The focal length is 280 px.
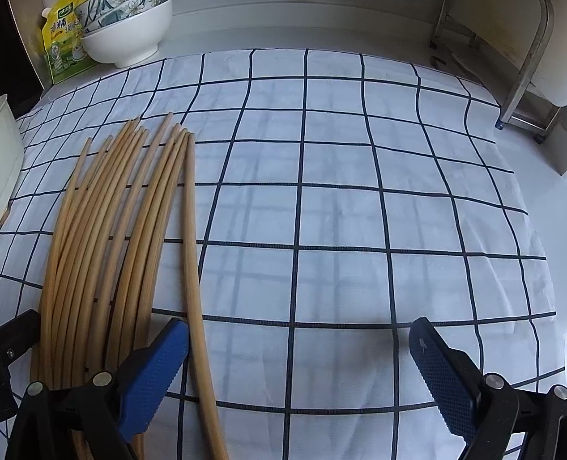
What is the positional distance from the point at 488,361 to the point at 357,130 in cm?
16.8

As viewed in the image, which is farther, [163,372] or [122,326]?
[122,326]

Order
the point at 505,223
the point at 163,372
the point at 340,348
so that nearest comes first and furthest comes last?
the point at 163,372
the point at 340,348
the point at 505,223

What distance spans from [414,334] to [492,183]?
0.455 ft

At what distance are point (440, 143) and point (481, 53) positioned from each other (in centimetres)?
29.6

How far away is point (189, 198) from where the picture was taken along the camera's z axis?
15.2 cm

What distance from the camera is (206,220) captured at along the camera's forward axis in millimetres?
147

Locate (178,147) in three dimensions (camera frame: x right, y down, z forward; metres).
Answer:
(-0.072, -0.058, 0.174)

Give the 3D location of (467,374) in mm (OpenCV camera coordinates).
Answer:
(56, 43, 61)

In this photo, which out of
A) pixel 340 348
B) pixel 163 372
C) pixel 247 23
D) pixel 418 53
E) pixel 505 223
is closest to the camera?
pixel 163 372

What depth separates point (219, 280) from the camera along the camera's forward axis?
0.13 meters

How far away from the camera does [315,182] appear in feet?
0.52

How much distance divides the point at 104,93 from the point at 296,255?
0.28 m

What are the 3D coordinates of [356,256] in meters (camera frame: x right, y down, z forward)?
(0.036, 0.013, 0.132)

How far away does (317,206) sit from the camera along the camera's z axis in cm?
14.9

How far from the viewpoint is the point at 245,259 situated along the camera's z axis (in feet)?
0.44

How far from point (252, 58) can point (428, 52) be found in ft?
0.89

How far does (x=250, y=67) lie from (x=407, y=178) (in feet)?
0.53

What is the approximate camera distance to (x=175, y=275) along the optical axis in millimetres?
130

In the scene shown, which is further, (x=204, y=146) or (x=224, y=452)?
(x=204, y=146)

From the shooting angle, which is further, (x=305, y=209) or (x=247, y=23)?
(x=247, y=23)

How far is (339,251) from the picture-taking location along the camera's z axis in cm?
13.4

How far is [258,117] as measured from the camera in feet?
0.63
